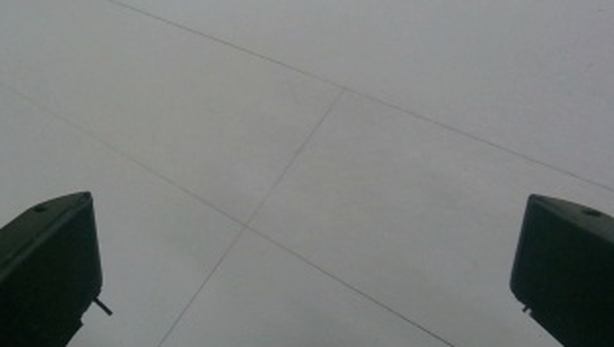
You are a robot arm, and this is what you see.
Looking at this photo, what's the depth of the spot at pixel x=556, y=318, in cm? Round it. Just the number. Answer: 9
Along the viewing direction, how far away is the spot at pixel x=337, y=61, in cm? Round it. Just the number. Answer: 24
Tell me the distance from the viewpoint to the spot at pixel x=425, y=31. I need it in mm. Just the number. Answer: 249
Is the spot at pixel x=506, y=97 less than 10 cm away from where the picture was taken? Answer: No.
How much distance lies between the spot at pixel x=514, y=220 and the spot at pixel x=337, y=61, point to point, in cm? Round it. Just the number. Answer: 12
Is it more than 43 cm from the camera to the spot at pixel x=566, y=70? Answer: No.
